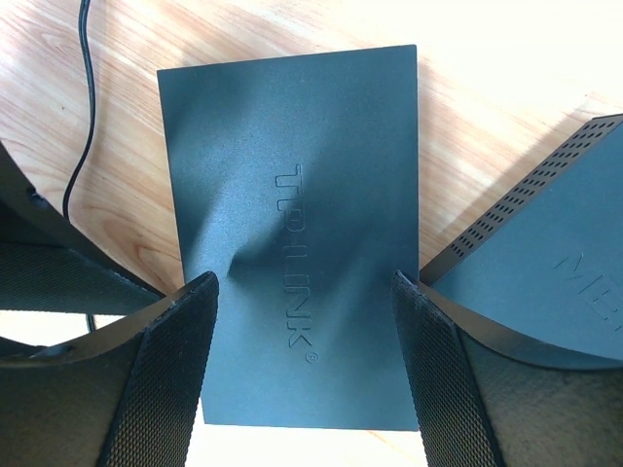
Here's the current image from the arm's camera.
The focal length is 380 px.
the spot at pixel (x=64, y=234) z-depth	0.144 meters
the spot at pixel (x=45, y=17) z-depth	0.172 meters
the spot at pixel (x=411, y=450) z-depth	0.194 meters
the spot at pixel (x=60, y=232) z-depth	0.142 meters
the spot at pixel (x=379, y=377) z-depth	0.160 meters
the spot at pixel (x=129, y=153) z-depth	0.180 meters
